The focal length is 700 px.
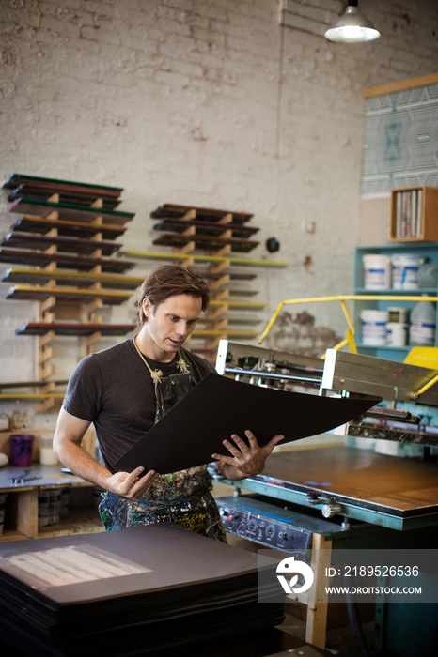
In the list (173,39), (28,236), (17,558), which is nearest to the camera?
(17,558)

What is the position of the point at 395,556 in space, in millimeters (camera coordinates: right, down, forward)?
(661, 855, 2617)

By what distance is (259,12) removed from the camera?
4.86 metres

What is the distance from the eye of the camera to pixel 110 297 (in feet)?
13.2

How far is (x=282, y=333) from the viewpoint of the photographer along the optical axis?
5078mm

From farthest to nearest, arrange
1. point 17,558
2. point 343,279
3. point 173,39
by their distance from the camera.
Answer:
point 343,279
point 173,39
point 17,558

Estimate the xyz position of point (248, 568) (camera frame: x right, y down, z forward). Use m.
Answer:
(0.05, 0.41, 1.20)

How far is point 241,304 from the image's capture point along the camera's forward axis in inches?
180

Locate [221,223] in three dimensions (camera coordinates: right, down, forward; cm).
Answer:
(2, -68, 451)

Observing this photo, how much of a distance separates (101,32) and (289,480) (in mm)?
3008

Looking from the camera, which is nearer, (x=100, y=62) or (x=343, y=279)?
(x=100, y=62)

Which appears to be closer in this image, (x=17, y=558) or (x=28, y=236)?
(x=17, y=558)

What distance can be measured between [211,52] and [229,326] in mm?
1831

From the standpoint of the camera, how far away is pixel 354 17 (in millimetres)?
3656

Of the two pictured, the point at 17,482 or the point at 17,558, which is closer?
the point at 17,558

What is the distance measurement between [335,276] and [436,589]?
298cm

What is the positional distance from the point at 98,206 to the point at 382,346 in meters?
2.33

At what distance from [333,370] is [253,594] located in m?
1.10

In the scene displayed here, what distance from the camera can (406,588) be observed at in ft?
9.73

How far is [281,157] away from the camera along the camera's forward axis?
5035 mm

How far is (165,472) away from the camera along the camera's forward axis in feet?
5.22

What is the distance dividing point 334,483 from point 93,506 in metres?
2.01

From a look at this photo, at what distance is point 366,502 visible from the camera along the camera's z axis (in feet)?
7.09
